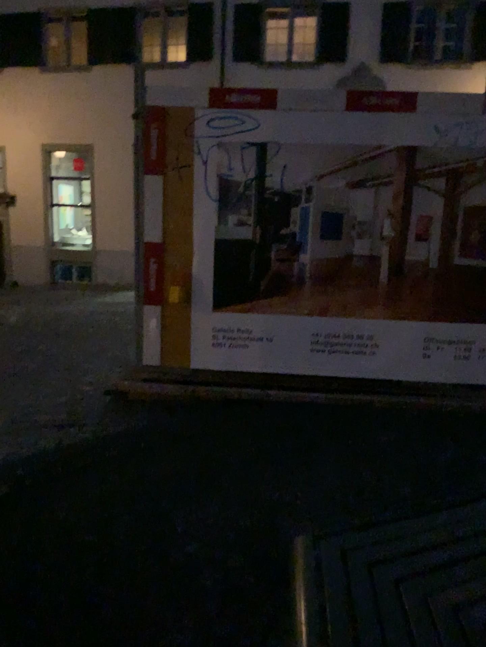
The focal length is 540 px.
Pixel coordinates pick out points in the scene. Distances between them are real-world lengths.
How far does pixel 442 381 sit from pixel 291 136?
2222 millimetres

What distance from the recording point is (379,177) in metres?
3.98

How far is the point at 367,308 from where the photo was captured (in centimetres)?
411

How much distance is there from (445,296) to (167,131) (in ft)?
7.99

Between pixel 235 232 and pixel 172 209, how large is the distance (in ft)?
1.69

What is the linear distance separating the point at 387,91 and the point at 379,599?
3531 mm

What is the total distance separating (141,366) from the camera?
4.34m

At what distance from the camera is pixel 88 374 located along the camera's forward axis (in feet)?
16.4

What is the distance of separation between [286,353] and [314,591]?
9.51ft

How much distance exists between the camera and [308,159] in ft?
13.1

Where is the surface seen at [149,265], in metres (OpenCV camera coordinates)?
(-0.73, -0.40, 4.21)

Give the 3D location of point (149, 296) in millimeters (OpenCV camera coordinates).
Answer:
(-733, -164, 4238)

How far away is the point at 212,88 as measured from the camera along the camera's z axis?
3.99 meters

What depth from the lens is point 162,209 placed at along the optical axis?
13.4ft

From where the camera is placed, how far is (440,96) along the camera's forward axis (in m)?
3.85

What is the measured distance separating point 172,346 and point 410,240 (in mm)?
2004

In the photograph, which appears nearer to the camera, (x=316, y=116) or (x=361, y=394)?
(x=316, y=116)

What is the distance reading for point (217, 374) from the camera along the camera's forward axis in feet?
14.0

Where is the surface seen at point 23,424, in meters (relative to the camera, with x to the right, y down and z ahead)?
(-1.59, 0.79, 3.89)
